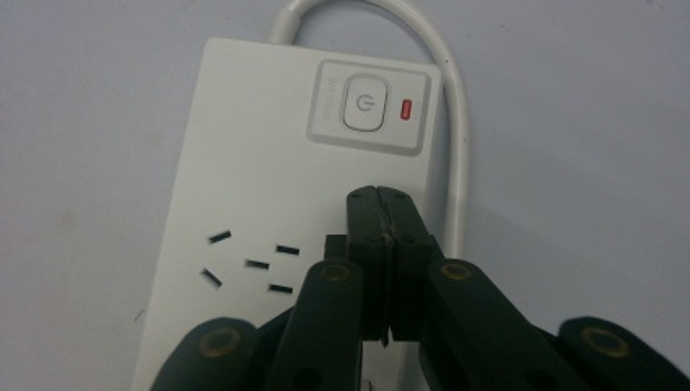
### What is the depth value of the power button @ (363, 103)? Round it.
Approx. 12 centimetres.

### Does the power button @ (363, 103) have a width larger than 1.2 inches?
No.

